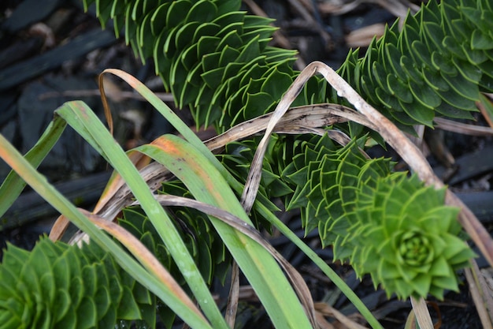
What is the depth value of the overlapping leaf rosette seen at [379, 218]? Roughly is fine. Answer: Around 0.71 meters.
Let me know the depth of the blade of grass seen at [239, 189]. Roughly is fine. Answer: Roughly 0.90 meters.
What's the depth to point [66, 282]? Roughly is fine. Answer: That's 0.75 meters.
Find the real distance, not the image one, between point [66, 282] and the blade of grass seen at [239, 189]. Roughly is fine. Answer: I'd say 0.23 meters.
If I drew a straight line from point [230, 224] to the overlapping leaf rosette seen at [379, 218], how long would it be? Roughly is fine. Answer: Somewhere around 0.19 meters.
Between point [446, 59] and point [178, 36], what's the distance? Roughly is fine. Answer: Looks like 0.31 meters.
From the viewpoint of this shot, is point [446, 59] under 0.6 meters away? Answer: No
